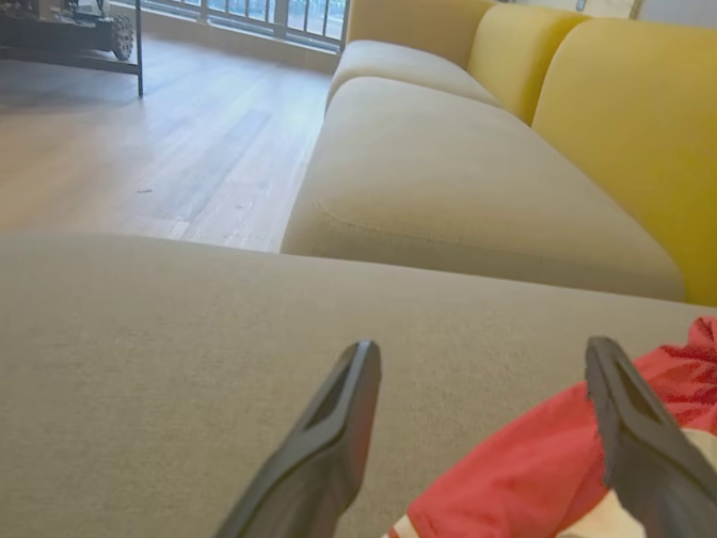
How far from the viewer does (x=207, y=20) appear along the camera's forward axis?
374.1cm

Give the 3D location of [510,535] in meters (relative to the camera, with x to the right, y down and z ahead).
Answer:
(0.055, 0.099, 0.179)

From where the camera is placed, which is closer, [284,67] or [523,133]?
[523,133]

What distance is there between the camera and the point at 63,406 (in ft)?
0.921

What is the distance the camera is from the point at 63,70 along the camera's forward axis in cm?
240.8

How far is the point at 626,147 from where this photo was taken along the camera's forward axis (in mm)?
990

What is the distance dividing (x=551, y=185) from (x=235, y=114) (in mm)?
1714

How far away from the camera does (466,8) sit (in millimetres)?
2594

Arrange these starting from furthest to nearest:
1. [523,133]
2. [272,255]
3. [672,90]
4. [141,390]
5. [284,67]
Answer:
[284,67], [523,133], [672,90], [272,255], [141,390]

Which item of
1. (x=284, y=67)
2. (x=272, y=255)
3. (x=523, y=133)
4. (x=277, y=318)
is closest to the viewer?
(x=277, y=318)

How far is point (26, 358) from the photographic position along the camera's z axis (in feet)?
1.026

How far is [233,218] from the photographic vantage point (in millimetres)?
1407

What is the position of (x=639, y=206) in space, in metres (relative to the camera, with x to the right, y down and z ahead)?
(0.517, -0.121, 0.897)

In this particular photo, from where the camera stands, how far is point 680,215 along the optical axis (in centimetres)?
77.8

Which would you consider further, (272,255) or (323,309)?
(272,255)

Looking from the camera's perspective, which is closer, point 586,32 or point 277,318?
point 277,318

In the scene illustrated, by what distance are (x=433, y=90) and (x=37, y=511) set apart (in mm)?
1490

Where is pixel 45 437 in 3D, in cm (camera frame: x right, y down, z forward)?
(-13.8, 7.6, 26.2)

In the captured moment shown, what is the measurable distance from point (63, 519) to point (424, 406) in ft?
0.550

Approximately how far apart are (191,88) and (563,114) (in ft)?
5.807

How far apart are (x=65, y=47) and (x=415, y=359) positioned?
9.346 ft

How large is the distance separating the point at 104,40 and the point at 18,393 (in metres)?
2.819

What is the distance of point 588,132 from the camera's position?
46.35 inches
